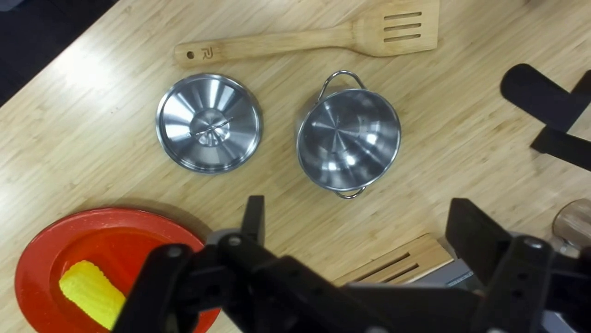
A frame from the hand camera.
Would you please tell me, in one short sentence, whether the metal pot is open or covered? The metal pot is open.
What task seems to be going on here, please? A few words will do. Handling kitchen items on a table
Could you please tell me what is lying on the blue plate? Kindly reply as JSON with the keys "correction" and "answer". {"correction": "The plate is red, not blue.", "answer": "a yellow object that looks like a corn cob"}
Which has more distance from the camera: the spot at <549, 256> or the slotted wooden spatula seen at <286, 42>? The slotted wooden spatula seen at <286, 42>.
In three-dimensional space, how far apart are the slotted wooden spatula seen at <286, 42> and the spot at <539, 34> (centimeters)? 31.8 centimeters.
